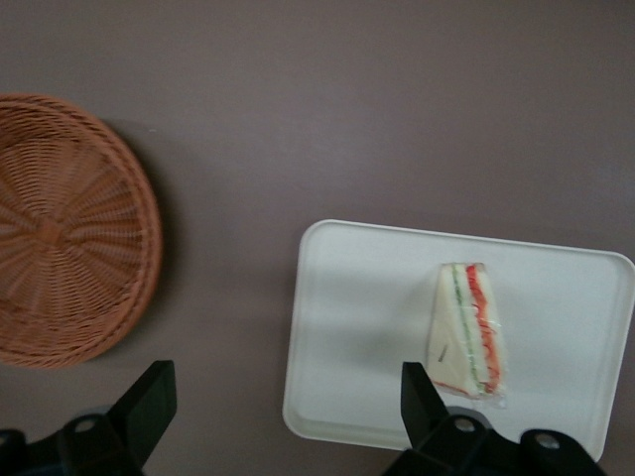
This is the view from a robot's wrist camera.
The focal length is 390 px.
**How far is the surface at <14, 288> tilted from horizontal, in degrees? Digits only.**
5

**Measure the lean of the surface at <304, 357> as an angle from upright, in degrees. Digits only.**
88

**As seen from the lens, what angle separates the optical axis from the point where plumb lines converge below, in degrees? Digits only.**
6

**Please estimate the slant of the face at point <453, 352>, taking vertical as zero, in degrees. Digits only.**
26

